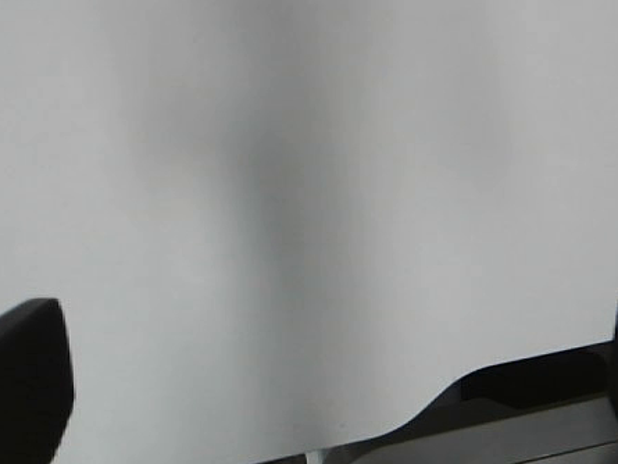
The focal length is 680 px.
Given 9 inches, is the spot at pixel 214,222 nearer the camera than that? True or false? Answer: False
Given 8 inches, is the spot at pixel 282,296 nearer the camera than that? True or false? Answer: False
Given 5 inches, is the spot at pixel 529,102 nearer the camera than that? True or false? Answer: False
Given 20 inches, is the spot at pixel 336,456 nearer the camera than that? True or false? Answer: True
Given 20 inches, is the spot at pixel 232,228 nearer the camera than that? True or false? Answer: True
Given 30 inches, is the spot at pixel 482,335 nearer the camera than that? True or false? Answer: True
